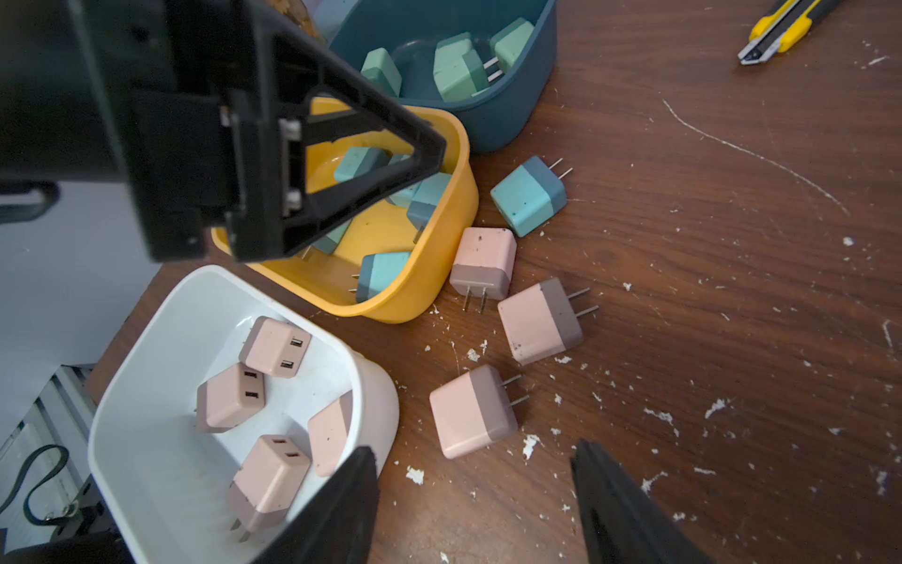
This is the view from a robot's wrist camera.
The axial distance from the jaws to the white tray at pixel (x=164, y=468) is 103 mm.
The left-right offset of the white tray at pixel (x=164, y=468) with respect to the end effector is 247 mm left.
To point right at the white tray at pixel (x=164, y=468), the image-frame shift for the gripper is down.
